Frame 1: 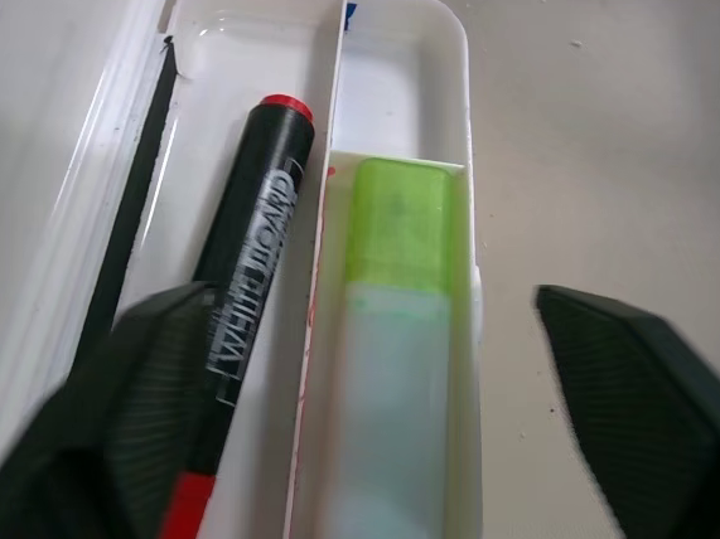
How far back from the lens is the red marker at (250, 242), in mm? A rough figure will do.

116 millimetres

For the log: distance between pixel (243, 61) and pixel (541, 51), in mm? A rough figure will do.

97 millimetres

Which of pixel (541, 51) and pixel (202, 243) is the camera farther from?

pixel (541, 51)

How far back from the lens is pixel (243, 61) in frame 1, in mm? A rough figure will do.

149 millimetres

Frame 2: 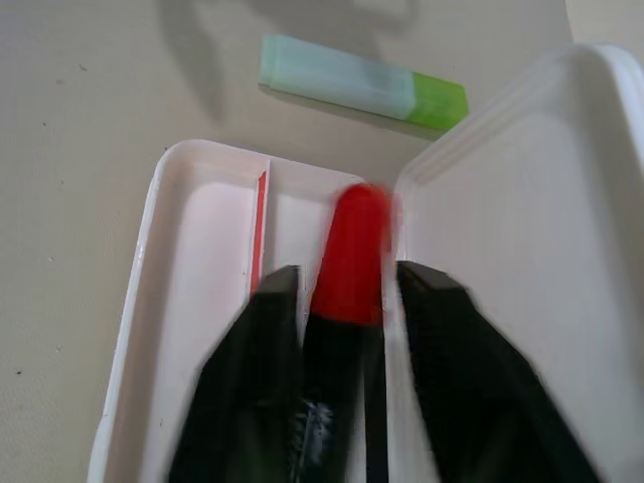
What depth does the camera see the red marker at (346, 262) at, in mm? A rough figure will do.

142 millimetres

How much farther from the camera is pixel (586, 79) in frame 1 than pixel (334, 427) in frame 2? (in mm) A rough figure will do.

40 millimetres

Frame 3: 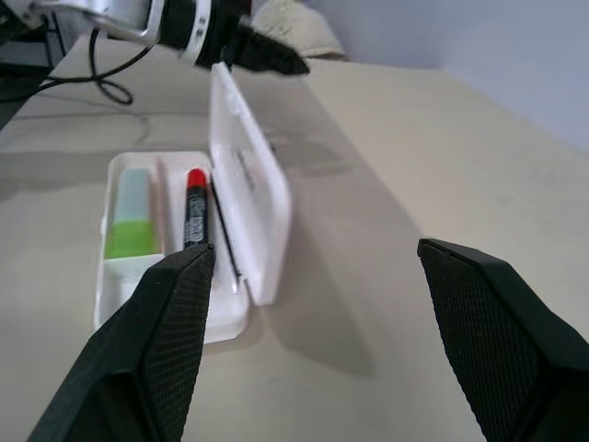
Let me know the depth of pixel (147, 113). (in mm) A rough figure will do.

422 millimetres

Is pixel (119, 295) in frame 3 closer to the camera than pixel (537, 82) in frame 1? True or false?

false

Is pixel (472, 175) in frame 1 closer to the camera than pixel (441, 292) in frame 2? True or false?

false

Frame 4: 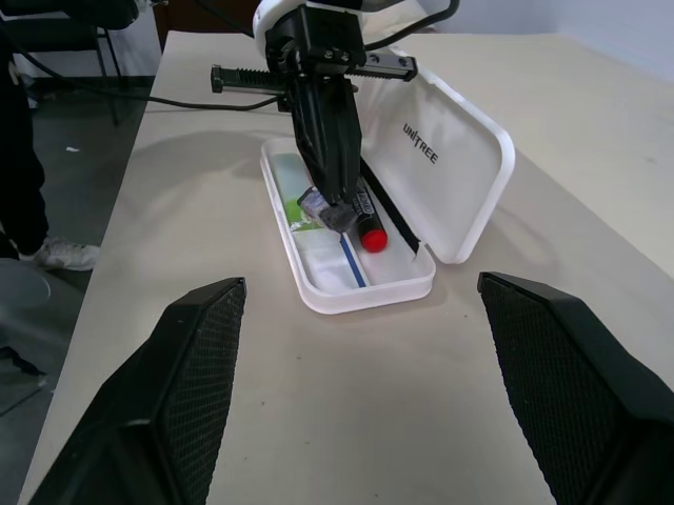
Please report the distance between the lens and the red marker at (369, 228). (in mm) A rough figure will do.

279 millimetres

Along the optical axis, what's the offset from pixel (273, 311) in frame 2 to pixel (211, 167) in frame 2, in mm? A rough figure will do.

67 millimetres

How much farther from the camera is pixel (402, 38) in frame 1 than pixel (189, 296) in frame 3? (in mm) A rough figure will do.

78 millimetres

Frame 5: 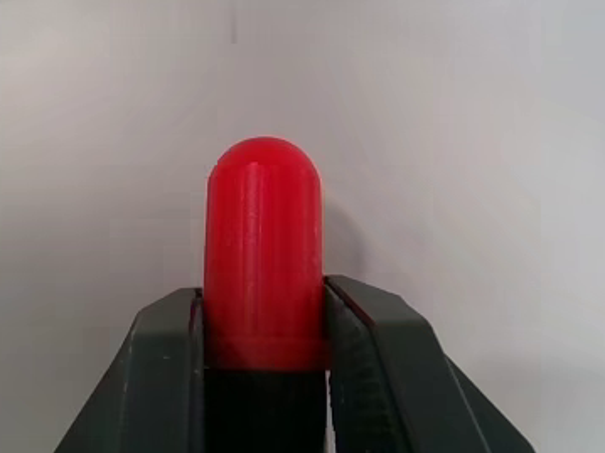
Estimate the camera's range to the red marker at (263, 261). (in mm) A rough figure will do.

91 millimetres

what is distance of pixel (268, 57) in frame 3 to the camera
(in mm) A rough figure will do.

345 millimetres

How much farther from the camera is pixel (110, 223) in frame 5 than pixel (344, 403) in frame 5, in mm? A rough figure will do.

30 millimetres

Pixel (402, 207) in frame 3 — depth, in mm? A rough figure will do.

360 millimetres

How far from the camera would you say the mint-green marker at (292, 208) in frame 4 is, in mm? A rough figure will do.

299 millimetres

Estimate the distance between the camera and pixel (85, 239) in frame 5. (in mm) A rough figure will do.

110 millimetres

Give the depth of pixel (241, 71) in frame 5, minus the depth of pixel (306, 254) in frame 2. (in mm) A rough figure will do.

-27 millimetres

